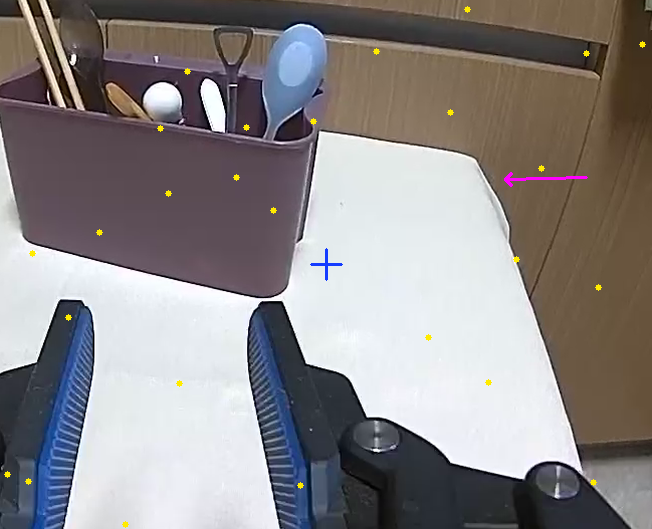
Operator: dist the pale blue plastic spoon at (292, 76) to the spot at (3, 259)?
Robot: Approx. 21.2 cm
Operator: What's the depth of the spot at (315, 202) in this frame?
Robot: Approx. 44.8 cm
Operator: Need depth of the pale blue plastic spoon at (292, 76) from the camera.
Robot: Approx. 33.7 cm
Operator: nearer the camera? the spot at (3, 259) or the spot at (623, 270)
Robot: The spot at (3, 259)
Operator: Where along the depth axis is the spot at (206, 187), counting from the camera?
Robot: Approx. 31.9 cm
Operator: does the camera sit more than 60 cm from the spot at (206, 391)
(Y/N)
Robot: N
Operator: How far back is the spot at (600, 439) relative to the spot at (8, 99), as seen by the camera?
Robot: Approx. 52.3 cm
